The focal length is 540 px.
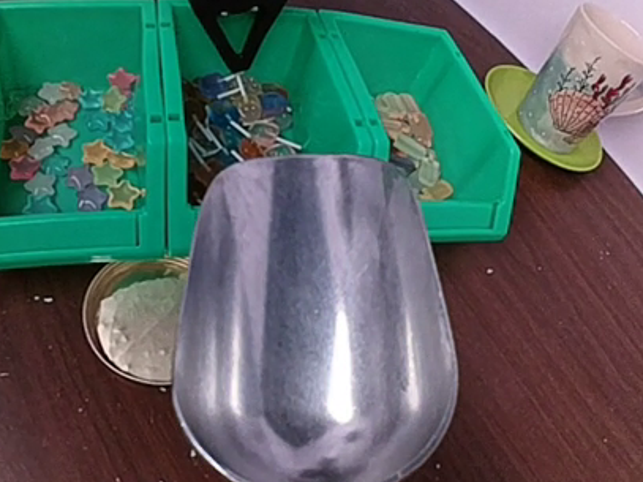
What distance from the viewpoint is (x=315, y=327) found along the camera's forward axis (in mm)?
116

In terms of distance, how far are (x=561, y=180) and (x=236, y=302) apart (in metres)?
0.463

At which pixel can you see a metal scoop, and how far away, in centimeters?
(316, 318), 11.8 centimeters

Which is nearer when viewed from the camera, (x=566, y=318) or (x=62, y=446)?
(x=62, y=446)

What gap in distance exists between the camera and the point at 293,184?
0.453 ft

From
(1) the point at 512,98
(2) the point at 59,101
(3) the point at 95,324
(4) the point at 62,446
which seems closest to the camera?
(4) the point at 62,446

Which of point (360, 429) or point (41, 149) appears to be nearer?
point (360, 429)

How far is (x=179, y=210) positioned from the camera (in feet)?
0.927

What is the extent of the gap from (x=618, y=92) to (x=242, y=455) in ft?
1.574

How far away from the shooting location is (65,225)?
10.36 inches

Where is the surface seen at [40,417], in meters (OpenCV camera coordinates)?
(-0.148, 0.093, 0.245)

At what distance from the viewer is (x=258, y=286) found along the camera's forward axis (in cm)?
12.1

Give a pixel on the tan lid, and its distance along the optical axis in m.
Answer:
[136,323], 0.291 m

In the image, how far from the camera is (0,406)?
0.240 meters

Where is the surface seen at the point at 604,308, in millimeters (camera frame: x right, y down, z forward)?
(244, 58, 416)

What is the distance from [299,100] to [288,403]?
0.321 metres

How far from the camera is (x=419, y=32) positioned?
41.3 centimetres

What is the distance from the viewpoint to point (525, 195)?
0.463 meters

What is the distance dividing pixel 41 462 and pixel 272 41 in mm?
324
